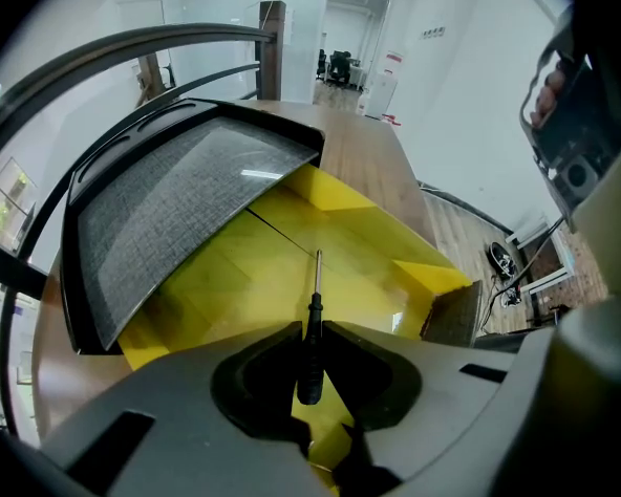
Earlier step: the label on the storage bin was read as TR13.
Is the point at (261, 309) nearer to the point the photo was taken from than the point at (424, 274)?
Yes.

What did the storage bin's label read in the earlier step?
TR13.

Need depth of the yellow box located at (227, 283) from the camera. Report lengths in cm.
12.0

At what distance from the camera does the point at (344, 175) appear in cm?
21.5

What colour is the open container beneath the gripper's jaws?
Bright yellow.

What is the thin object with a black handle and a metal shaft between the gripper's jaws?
It is a screwdriver.

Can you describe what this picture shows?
A gripper holds a small tool over an open container on a wooden surface, with a dark tray beside it and an office-like room in the background.

